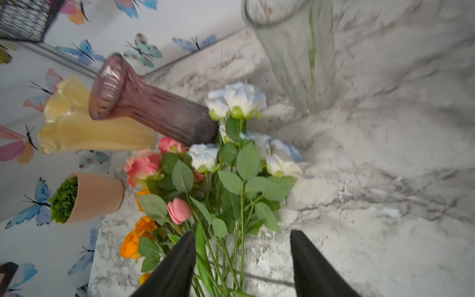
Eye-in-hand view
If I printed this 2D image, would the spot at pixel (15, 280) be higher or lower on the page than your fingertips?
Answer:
The spot at pixel (15, 280) is lower in the 2D image.
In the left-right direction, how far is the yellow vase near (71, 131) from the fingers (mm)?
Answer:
Looks like 299 mm left.
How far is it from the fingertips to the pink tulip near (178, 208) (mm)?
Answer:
Estimated at 242 mm.
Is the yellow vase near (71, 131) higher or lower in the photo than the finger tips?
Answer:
In the photo, the yellow vase near (71, 131) appears higher than the finger tips.
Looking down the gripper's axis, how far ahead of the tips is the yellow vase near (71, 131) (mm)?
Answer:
Estimated 210 mm.
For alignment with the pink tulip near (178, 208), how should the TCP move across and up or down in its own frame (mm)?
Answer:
It's 111 mm left and 141 mm down in the gripper's frame.
